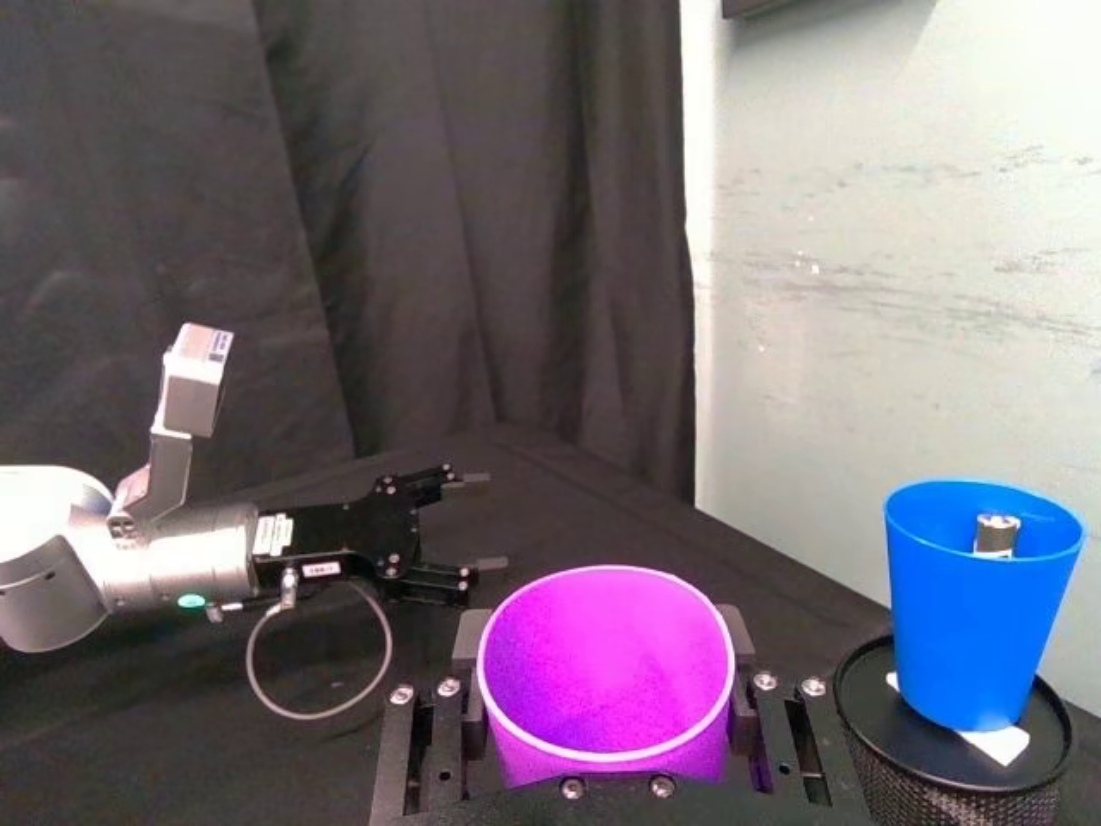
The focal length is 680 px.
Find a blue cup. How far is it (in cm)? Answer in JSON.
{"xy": [972, 615], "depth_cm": 23.3}
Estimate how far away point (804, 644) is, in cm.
45.8
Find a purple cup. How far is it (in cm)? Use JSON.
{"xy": [606, 661], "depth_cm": 16.6}
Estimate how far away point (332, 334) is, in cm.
81.4
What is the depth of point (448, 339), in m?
0.886
